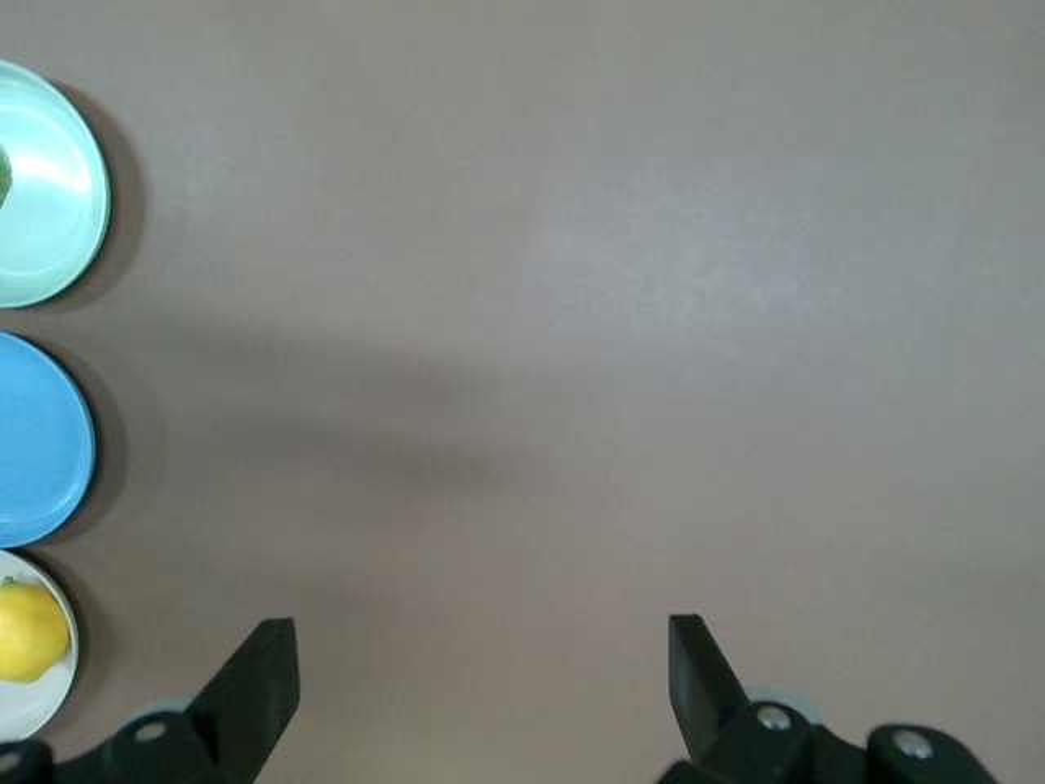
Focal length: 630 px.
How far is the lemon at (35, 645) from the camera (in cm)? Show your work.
Actual span ≈ 8.2 cm
Opposite edges: (35, 583), (35, 680)
Apparent span = 680 - 583 = 97 px
Depth = focal length × actual span / apparent span = 630 × 8.2 / 97 = 53.3 cm
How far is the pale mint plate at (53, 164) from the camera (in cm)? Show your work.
Actual span ≈ 16.7 cm
Opposite edges: (54, 89), (54, 293)
Apparent span = 293 - 89 = 204 px
Depth = focal length × actual span / apparent span = 630 × 16.7 / 204 = 51.6 cm
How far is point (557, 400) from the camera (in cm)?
54.1
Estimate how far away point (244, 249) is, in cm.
54.0
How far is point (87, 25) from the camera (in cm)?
52.3
